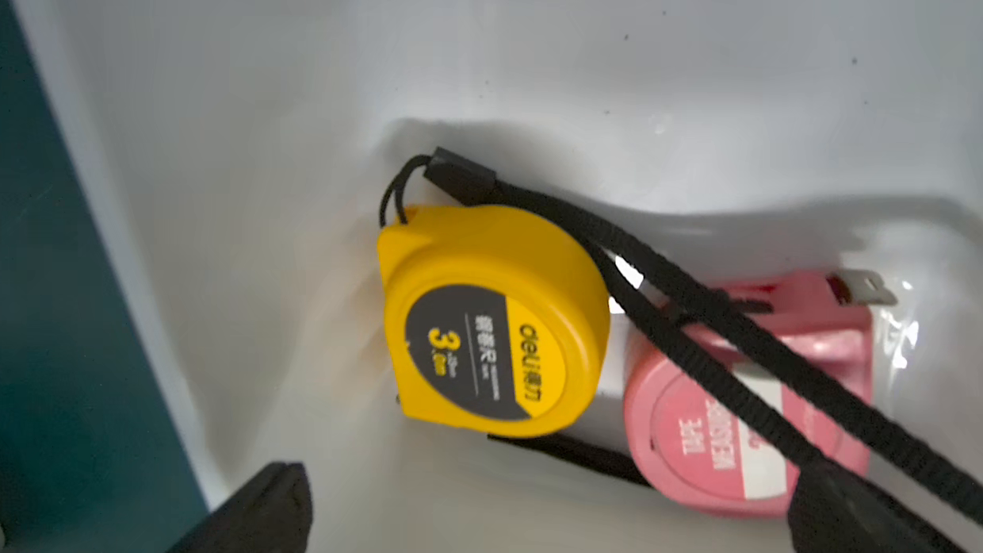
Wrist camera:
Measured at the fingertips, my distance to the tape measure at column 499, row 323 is 36 mm.
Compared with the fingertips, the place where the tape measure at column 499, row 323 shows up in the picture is higher.
